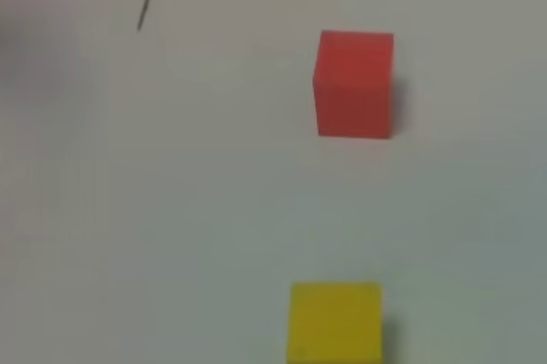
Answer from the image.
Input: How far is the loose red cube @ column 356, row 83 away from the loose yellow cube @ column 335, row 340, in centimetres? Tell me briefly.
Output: roughly 16.1 centimeters
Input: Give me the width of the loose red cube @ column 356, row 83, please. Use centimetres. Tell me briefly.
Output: About 4.1 centimeters across.
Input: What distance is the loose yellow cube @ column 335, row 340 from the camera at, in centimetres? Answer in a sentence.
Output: I'd say 35.4 centimeters.
